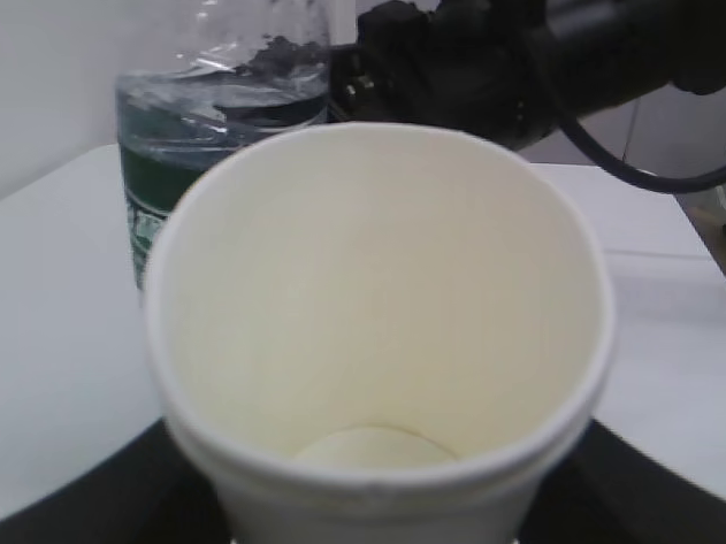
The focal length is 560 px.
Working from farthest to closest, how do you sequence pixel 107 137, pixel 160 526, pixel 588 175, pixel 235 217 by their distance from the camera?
pixel 107 137 → pixel 588 175 → pixel 235 217 → pixel 160 526

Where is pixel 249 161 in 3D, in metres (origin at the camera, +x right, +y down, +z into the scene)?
(-0.018, -0.017, 0.089)

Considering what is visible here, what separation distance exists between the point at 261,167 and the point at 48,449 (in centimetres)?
23.1

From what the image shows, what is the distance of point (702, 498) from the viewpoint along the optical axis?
0.232 ft

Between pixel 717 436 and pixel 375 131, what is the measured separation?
24.9 centimetres

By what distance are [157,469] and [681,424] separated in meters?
0.261

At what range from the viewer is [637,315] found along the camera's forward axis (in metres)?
0.338

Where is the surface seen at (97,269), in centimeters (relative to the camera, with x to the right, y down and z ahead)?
(-18.3, -0.2, 39.2)

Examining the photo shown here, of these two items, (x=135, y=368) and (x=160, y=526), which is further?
(x=135, y=368)

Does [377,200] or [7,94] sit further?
[7,94]

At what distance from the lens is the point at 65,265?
398mm

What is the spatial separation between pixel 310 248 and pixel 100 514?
0.178 feet

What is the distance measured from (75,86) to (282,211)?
56.0cm

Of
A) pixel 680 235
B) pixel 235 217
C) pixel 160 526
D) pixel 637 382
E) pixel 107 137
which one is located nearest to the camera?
pixel 160 526

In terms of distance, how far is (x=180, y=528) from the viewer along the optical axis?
0.245ft

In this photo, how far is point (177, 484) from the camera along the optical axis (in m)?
0.076

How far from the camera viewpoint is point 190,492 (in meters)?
0.078

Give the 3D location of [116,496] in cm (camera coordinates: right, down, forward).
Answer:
(-3.1, 2.8, 7.3)

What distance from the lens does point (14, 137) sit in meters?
0.500

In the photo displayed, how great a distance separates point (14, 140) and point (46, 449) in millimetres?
351

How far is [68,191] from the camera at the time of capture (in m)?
0.507

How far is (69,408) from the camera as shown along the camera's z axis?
0.280 meters

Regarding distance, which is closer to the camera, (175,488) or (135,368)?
(175,488)
